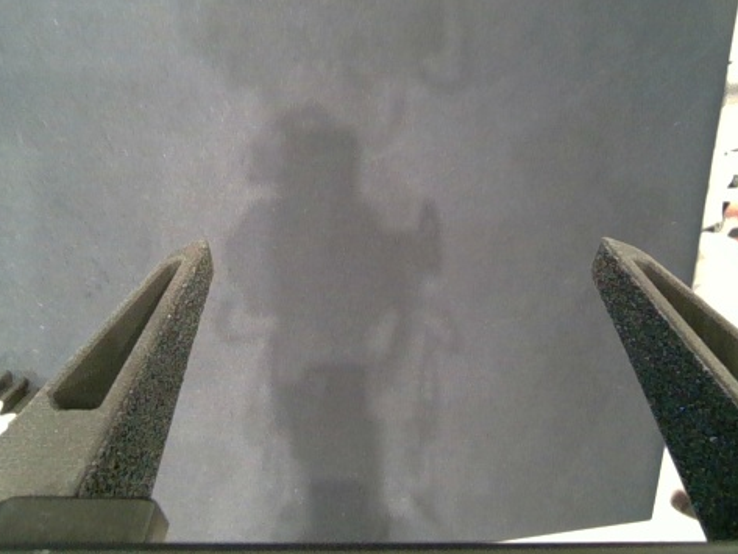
Find the depth of the surface at column 46, row 258. Answer in centimetres.
Answer: 28.6
From where this photo was taken, how far away is the surface at column 44, row 253, in centimetres?
Answer: 28.6
So how far is the surface at column 267, row 345 from the surface at column 46, row 258, in centimetres?
Answer: 13.8
Can you tell me whether the surface at column 227, row 534 or the surface at column 61, row 456 is closer to the camera?
Answer: surface at column 61, row 456
From where this photo was taken, how far away is the surface at column 267, row 345, in centimetres?
Answer: 32.2
Has the surface at column 571, row 177 got more than 10 centimetres of space between it and the camera? Write 1 for yes and 0 for no.
Answer: 1
